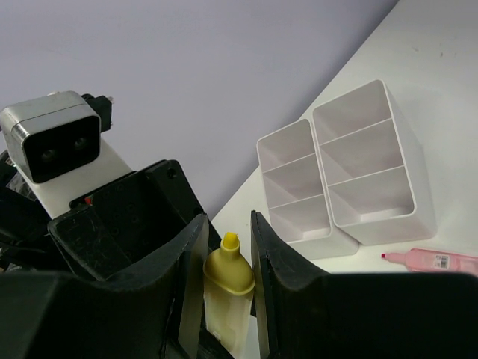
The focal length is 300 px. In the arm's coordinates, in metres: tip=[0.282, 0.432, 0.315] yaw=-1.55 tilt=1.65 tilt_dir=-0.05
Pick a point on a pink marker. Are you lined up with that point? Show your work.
Pink marker: at (417, 259)
Going straight down, the gripper lands at: (425, 349)
Offset right in the picture ≈ 0.032 m, ignoring height (the point only appears left of the landing spot because of the viewpoint)
Offset up in the picture ≈ 0.080 m
Picture right, in the arm's axes = (cos(yaw), sin(yaw)) = (cos(-1.55), sin(-1.55)) = (0.021, -1.000)
Picture up, in the arm's axes = (-sin(yaw), cos(yaw)) = (1.000, 0.021)
Move = offset right × picture right + offset up × picture up = 0.032 × (0.021, -1.000) + 0.080 × (1.000, 0.021) = (0.081, -0.030) m
New position = tip + move = (0.282, 0.432) + (0.081, -0.030) = (0.363, 0.402) m
Distance to move = √(0.081² + (-0.030)²) = 0.086 m
Lined up (within 0.02 m)? 0.086 ≥ 0.02, so no
